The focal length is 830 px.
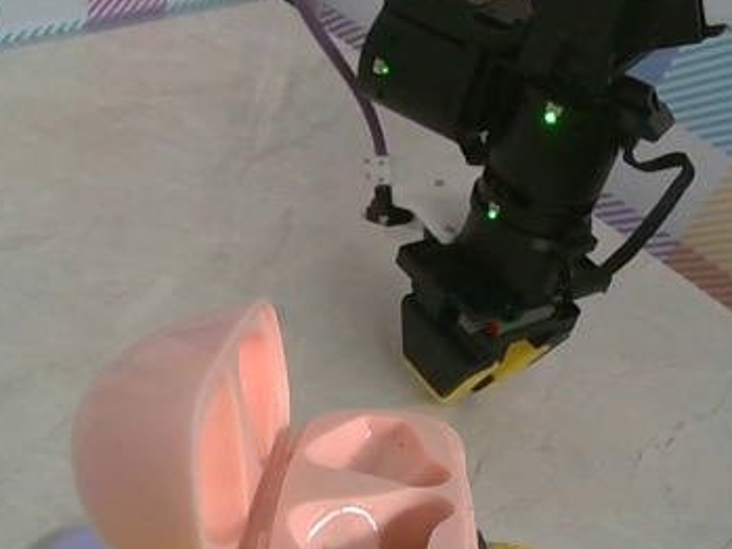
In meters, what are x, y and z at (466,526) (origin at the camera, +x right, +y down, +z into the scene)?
(0.009, 0.023, 0.076)

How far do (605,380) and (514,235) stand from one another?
0.19 metres

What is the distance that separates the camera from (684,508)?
18.78 inches

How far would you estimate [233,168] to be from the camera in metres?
0.59

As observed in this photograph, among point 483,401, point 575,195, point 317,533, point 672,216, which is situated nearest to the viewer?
point 317,533

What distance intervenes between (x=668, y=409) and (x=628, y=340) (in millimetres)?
61

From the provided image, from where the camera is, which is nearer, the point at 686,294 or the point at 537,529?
the point at 537,529

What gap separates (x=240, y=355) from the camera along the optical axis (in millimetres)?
83

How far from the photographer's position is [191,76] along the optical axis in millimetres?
663

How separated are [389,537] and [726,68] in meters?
0.68

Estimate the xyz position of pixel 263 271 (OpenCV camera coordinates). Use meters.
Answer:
(-0.064, -0.002, 0.519)

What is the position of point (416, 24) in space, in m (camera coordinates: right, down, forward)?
(0.023, -0.116, 0.384)

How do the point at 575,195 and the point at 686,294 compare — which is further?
the point at 686,294

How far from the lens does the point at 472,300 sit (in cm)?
40.3

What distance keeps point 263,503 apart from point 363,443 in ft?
0.05

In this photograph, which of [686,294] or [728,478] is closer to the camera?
[728,478]

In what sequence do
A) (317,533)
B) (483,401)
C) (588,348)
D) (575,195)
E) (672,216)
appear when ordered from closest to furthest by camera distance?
1. (317,533)
2. (575,195)
3. (483,401)
4. (588,348)
5. (672,216)

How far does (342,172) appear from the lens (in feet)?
2.06

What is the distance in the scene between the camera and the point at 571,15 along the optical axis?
0.32 metres

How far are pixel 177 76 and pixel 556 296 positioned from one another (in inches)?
14.97

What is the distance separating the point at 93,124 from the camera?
57.7cm

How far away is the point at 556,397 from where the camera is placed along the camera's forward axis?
51.6 cm

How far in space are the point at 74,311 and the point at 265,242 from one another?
138mm
